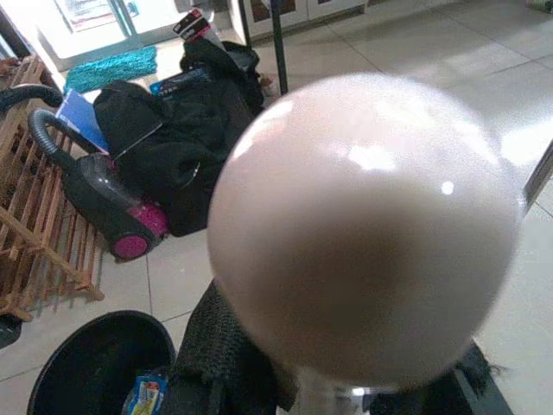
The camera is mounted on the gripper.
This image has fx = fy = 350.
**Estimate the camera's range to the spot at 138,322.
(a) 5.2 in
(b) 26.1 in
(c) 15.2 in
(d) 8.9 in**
(b) 26.1 in

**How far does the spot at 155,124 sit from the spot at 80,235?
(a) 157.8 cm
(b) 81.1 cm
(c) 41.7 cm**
(c) 41.7 cm

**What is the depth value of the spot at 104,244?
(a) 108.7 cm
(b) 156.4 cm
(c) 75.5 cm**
(a) 108.7 cm

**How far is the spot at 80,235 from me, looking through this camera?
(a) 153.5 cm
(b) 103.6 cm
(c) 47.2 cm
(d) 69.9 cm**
(b) 103.6 cm

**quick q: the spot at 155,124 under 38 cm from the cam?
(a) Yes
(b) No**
(b) No

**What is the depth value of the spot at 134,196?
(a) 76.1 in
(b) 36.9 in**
(b) 36.9 in

